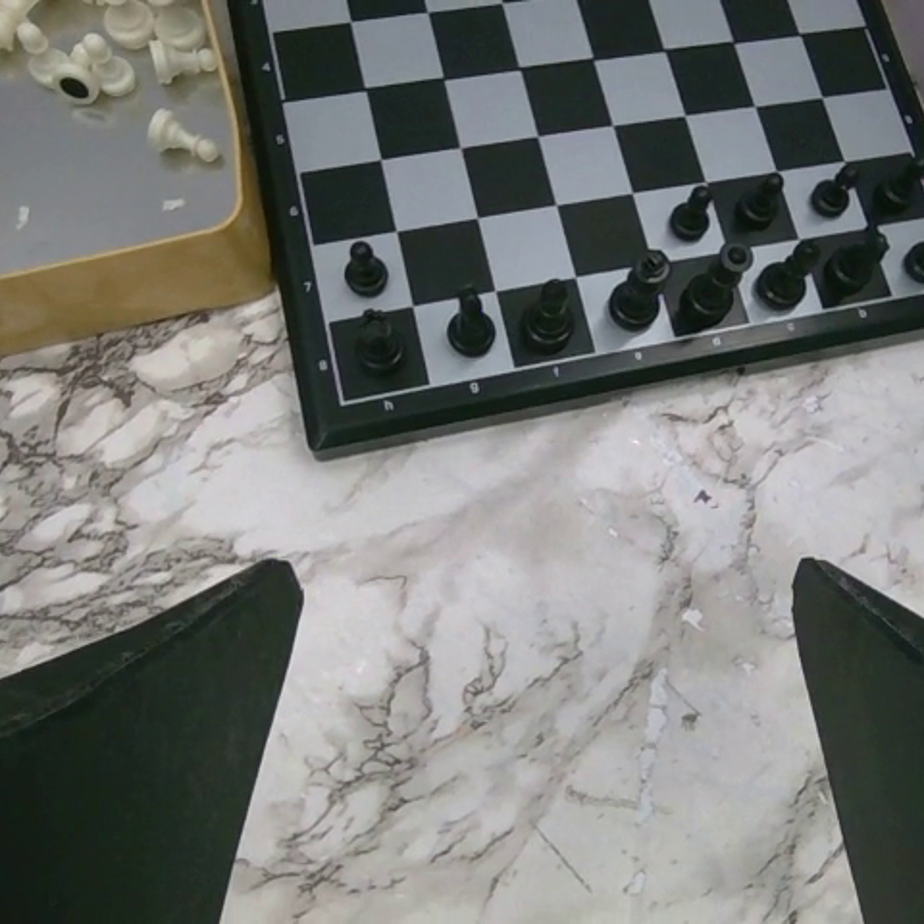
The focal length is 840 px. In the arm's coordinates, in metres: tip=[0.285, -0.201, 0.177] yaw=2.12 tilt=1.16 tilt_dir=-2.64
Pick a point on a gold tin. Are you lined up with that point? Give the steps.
Gold tin: pixel (49, 289)
Where the gripper would land if lowered vertically: (505, 649)
Offset right in the image: about -0.156 m
Offset up in the image: about 0.113 m
Image right, in the arm's axes = (cos(yaw), sin(yaw)) = (cos(2.12), sin(2.12)) = (-0.522, 0.853)
Image up, in the arm's axes = (-sin(yaw), cos(yaw)) = (-0.853, -0.522)
Move = offset right * image right + offset up * image up = -0.156 * (-0.522, 0.853) + 0.113 * (-0.853, -0.522) = (-0.015, -0.192) m
Target = tip + move = (0.285, -0.201) + (-0.015, -0.192) = (0.270, -0.393) m
Distance to move = sqrt((-0.015)^2 + (-0.192)^2) = 0.193 m
Lined up (within 0.02 m)? 0.193 >= 0.02, so no
